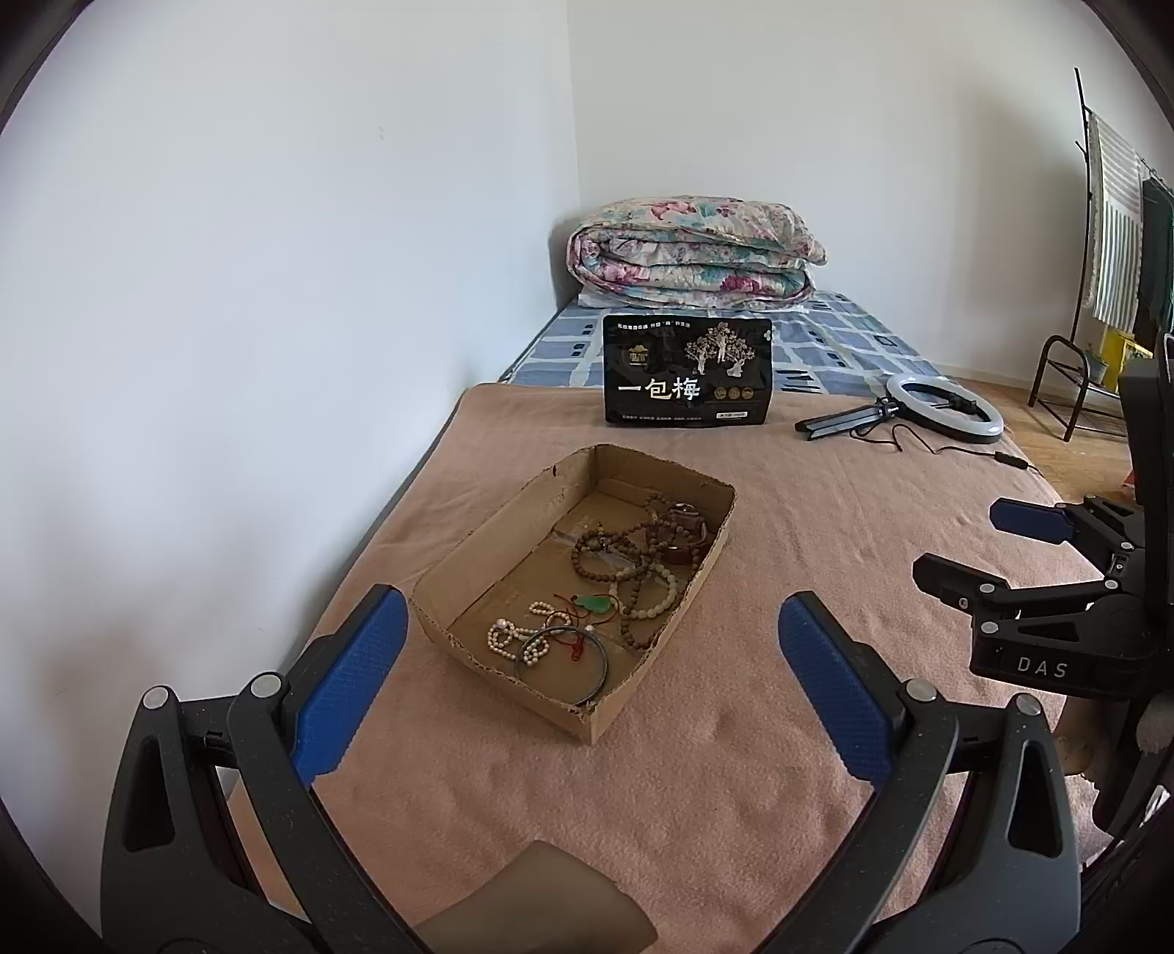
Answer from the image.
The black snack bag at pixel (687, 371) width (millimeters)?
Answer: That'd be about 156 millimeters.
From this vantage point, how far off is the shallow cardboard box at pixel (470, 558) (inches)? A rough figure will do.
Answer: 14 inches.
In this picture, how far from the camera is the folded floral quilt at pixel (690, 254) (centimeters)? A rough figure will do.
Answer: About 114 centimeters.
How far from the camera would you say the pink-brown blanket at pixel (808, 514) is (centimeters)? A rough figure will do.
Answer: Close to 45 centimeters.
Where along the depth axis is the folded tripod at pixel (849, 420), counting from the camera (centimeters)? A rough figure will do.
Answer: Estimated at 59 centimeters.
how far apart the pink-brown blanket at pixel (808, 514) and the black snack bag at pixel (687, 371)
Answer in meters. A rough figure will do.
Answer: About 0.25 meters.
